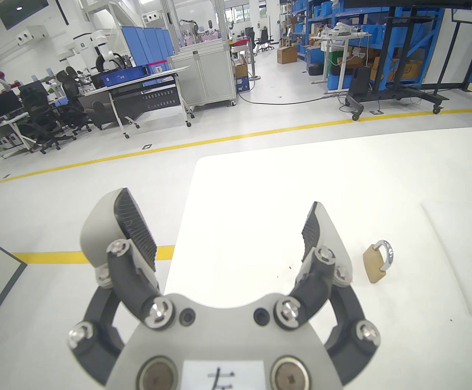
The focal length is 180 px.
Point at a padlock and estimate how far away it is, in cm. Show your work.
Position in the image: (375, 264)
Edge pixels: (373, 244), (384, 275)
Apparent span = √((384 - 373)² + (275 - 244)²) = 33 px
True span ≈ 4.1 cm
Distance from the camera = focal length × true span / apparent span = 180 × 4.1 / 33 = 22.4 cm
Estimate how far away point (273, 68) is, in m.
4.735
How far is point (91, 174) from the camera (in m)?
2.132
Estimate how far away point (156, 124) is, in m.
3.047
